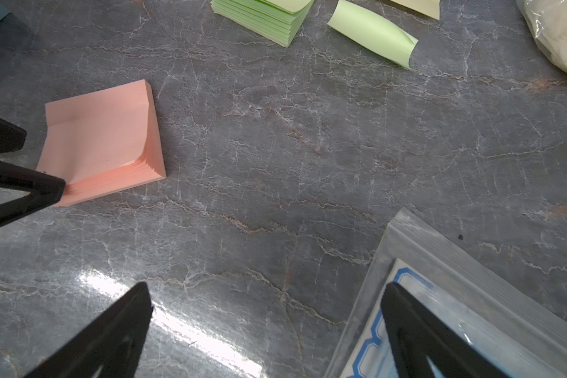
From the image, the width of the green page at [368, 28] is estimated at 2.9 centimetres.
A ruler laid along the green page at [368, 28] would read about 7.6 centimetres.
